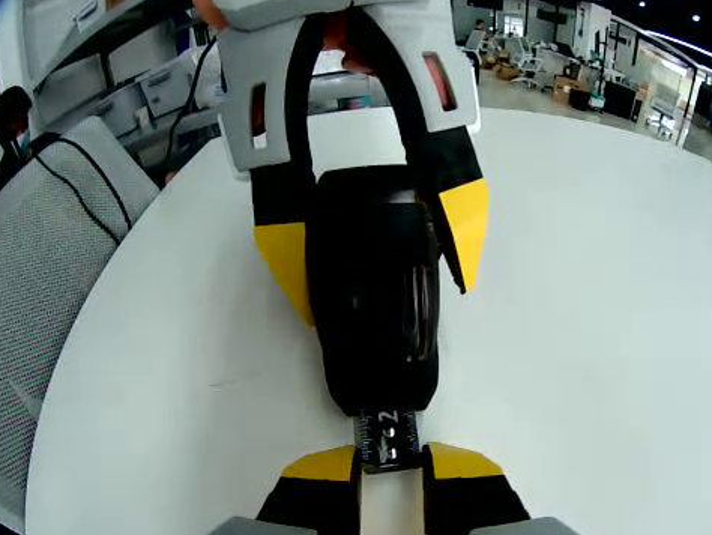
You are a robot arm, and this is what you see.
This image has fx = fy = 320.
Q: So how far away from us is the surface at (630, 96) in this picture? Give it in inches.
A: The depth is 109.7 in.
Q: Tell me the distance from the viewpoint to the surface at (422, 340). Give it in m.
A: Close to 0.102 m.
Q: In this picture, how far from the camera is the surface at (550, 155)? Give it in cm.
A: About 31.6 cm from the camera.
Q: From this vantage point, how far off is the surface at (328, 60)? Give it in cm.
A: About 95.3 cm.
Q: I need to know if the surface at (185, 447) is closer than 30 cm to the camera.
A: yes
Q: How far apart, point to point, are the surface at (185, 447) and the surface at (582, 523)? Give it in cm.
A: Best guess: 19.4 cm.
